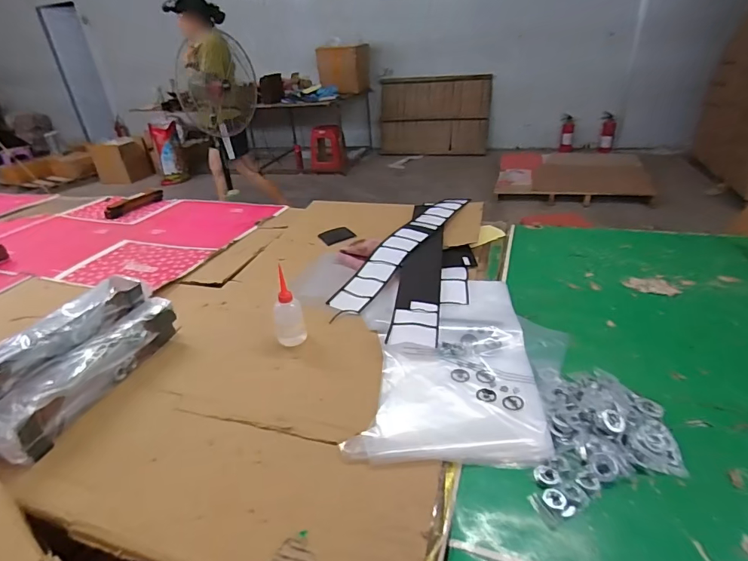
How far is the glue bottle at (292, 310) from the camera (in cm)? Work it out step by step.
Opposite edges: (278, 263), (296, 346)
True size ≈ 17.2 cm
Size in pixels = sqrt((296 - 278)^2 + (346 - 263)^2) = 85 px
Focal length ≈ 430 px
Depth = focal length * true size / size in pixels = 430 * 17.2 / 85 = 87.0 cm
